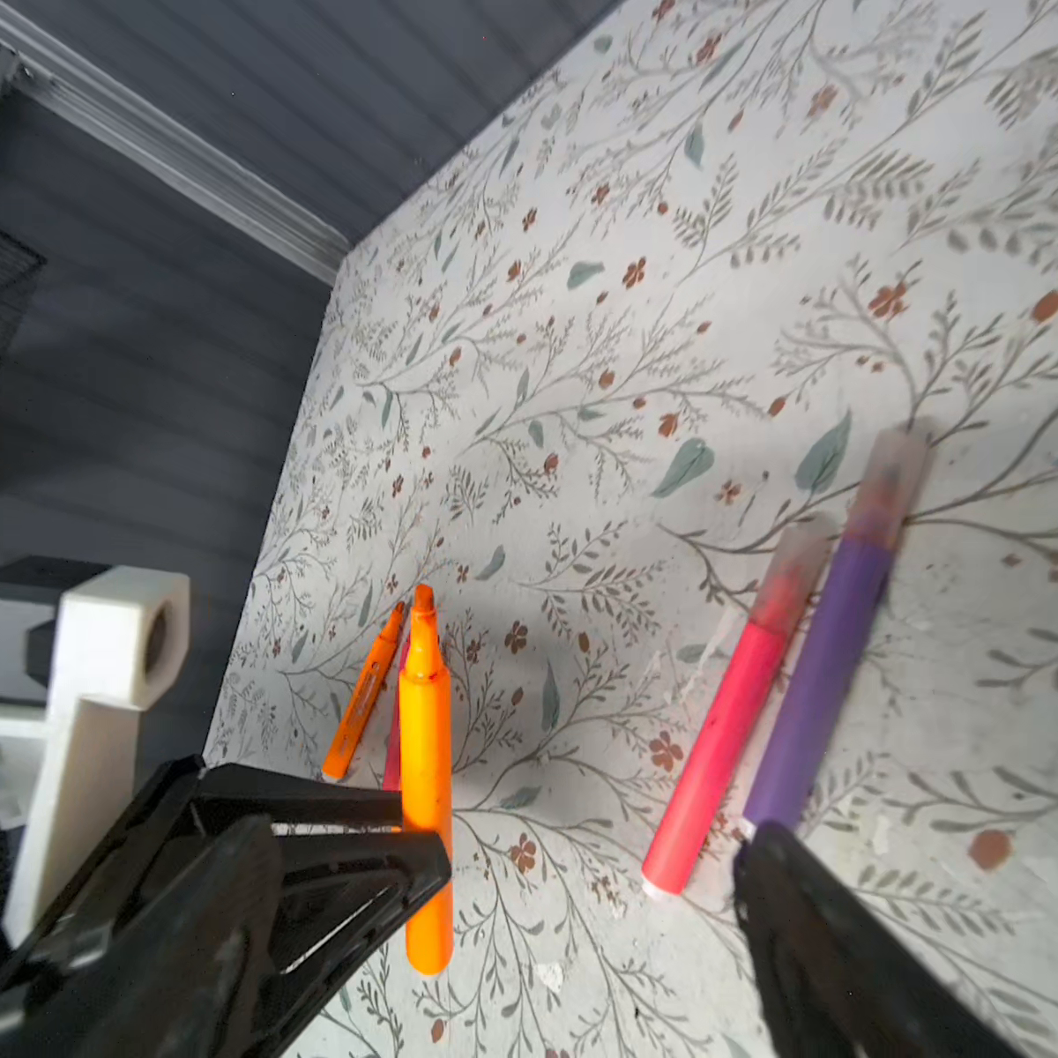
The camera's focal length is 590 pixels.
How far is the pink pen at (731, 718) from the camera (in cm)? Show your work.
Actual size ~ 13.7 cm
Edge pixels: (657, 893), (815, 521)
Size in pixels = sqrt((815 - 657)**2 + (893 - 521)**2) = 404 px
Depth = focal length * actual size / size in pixels = 590 * 13.7 / 404 = 20.0 cm
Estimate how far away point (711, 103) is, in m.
0.325
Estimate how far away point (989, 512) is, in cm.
17.9
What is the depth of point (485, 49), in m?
0.531
